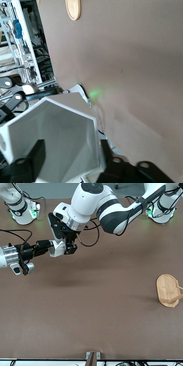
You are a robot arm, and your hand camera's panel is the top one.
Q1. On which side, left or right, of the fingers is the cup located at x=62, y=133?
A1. Left

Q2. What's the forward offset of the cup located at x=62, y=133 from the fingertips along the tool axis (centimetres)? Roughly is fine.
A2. 2 cm

